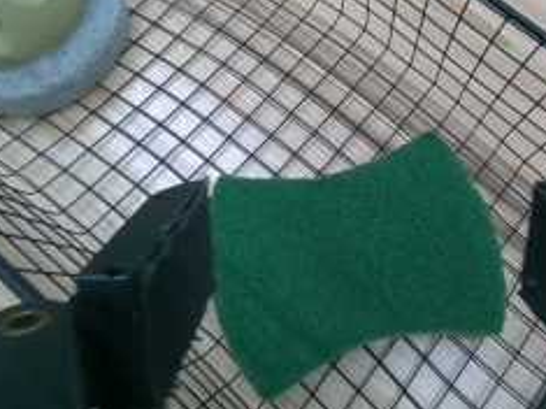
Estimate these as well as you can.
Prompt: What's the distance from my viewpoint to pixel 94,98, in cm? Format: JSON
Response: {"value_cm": 22.1}

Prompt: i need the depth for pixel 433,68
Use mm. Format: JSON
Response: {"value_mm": 219}

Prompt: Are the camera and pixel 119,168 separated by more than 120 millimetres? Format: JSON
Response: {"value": true}

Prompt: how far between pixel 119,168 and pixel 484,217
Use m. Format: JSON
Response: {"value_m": 0.143}

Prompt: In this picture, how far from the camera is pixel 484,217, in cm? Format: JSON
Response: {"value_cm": 17.0}

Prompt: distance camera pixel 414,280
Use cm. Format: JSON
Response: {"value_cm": 16.5}

